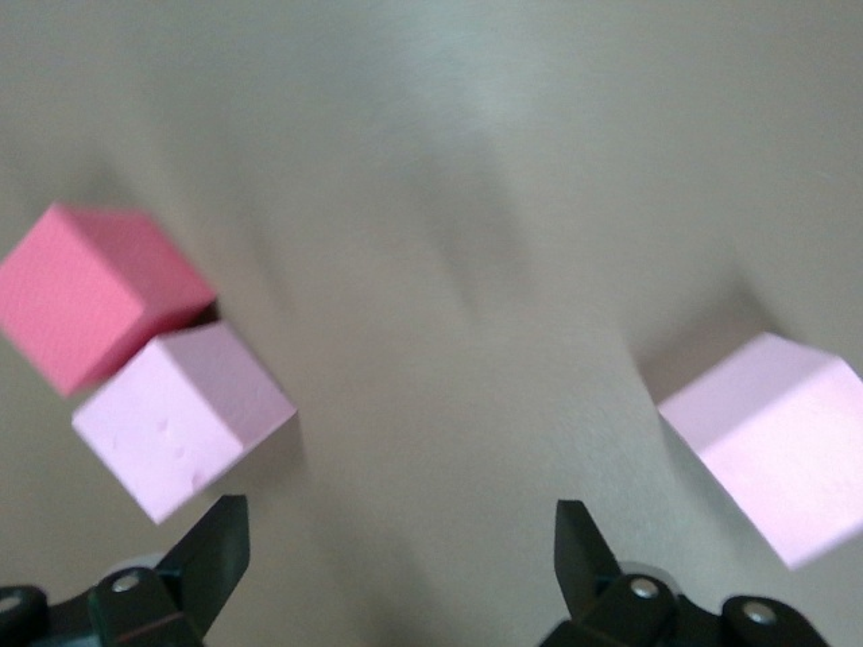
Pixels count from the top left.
When passing the pink block @ 95,282 over to the pale pink matte foam cube @ 771,418, does the object travel rightward in the photo? yes
For someone behind the camera facing the same way, is the pale pink matte foam cube @ 771,418 on their right-hand side? yes
Which side of the gripper, left or right, faces away from the pink block @ 95,282 in the camera image? right
Suppose the wrist-camera picture is spun 180 degrees. Of the pale pink matte foam cube @ 771,418 or the pink block @ 95,282, which ends up closer to the image's bottom? the pink block
